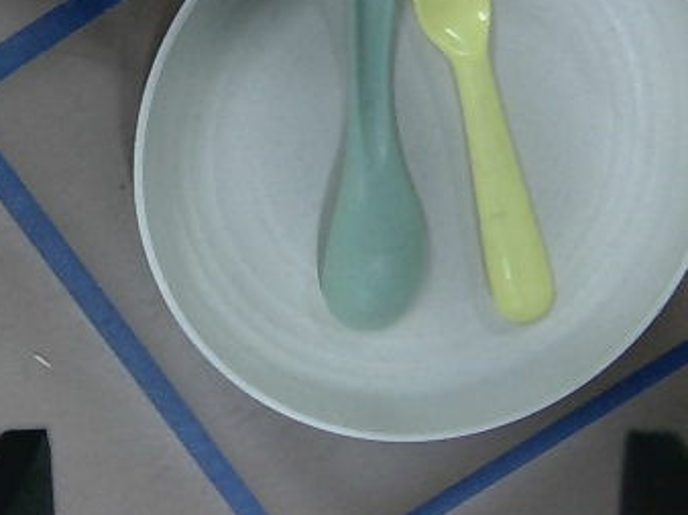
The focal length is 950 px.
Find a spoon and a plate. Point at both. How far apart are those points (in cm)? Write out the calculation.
Spoon: pixel (375, 239), depth ≈ 34.4 cm
Plate: pixel (605, 51), depth ≈ 35.0 cm
Offset in the image plane ≈ 10.9 cm
Depth offset = 35.0 - 34.4 = 0.6 cm
Distance = sqrt(offset in the image plane^2 + depth offset^2) = sqrt(10.9^2 + 0.6^2) = 10.9 cm
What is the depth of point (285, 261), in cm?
36.1
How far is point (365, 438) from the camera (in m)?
0.39
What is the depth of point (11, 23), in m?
0.33
